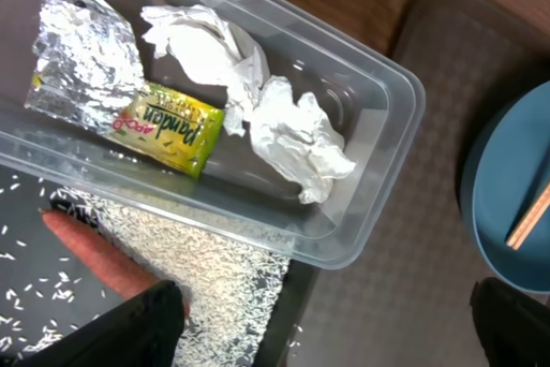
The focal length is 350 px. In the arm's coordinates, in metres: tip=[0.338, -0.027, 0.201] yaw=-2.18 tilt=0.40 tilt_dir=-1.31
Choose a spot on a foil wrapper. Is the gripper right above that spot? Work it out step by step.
Foil wrapper: at (87, 68)
Going straight down, the gripper lands at: (259, 177)
Offset right in the picture ≈ -0.117 m
Offset up in the picture ≈ 0.083 m
Picture right, in the arm's axes = (cos(yaw), sin(yaw)) = (cos(-2.18), sin(-2.18)) = (-0.572, -0.820)
Picture up, in the arm's axes = (-sin(yaw), cos(yaw)) = (0.820, -0.572)
Move = offset right × picture right + offset up × picture up = -0.117 × (-0.572, -0.820) + 0.083 × (0.820, -0.572) = (0.135, 0.048) m
Target = tip + move = (0.338, -0.027) + (0.135, 0.048) = (0.473, 0.021) m
Length of the move = √(0.135² + 0.048²) = 0.143 m
Lined up (within 0.02 m)? 0.143 ≥ 0.02, so no
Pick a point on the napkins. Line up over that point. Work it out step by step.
Napkins: at (248, 99)
Going straight down, the gripper lands at: (259, 177)
Offset right in the picture ≈ -0.010 m
Offset up in the picture ≈ 0.063 m
Picture right, in the arm's axes = (cos(yaw), sin(yaw)) = (cos(-2.18), sin(-2.18)) = (-0.572, -0.820)
Picture up, in the arm's axes = (-sin(yaw), cos(yaw)) = (0.820, -0.572)
Move = offset right × picture right + offset up × picture up = -0.010 × (-0.572, -0.820) + 0.063 × (0.820, -0.572) = (0.057, -0.028) m
Target = tip + move = (0.338, -0.027) + (0.057, -0.028) = (0.395, -0.055) m
Length of the move = √(0.057² + (-0.028)²) = 0.064 m
Already lined up (within 0.02 m)? 0.064 ≥ 0.02, so no
